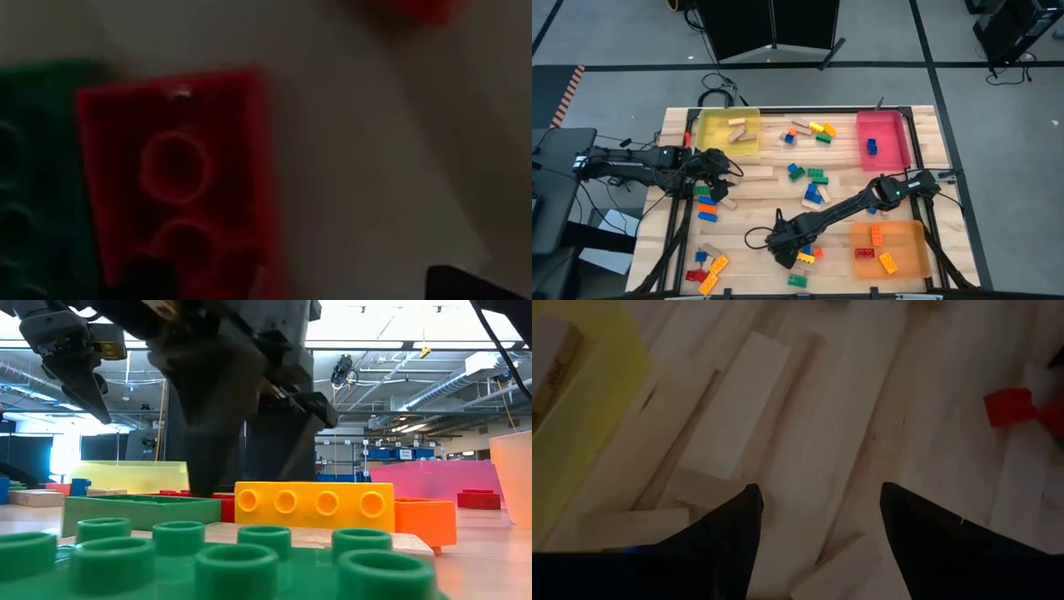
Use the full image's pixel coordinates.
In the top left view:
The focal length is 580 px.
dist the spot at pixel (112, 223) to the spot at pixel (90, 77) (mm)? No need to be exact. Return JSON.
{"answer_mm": 30}
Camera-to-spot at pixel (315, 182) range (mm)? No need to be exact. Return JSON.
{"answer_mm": 118}
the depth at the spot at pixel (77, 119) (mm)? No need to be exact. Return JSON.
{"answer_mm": 104}
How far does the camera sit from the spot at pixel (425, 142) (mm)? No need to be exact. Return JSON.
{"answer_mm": 114}
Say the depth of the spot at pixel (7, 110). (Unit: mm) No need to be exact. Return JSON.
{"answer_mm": 107}
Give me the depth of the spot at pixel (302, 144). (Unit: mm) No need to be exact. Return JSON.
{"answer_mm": 117}
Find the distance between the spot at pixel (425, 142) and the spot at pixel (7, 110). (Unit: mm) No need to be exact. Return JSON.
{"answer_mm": 79}
